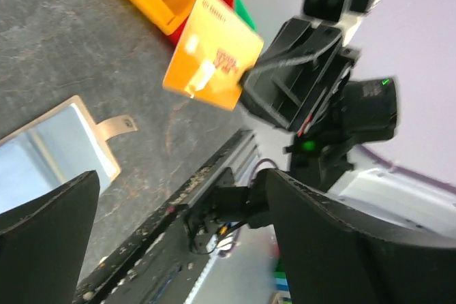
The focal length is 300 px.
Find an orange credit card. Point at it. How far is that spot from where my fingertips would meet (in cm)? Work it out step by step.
Where the fingertips would meet: pixel (182, 178), depth ≈ 14.9 cm
Orange credit card: pixel (218, 50), depth ≈ 17.7 cm
Forward = object depth - fingertip depth = 17.7 - 14.9 = 2.8 cm
Right of the fingertips ≈ 2.1 cm
Down from the fingertips ≈ -7.3 cm
Straight-line distance = √(forward² + right² + down²) = √(2.8² + 2.1² + (-7.3)²) = 8.1 cm
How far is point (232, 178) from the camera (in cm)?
62.6
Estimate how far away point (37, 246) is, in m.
0.087
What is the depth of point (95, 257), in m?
0.315
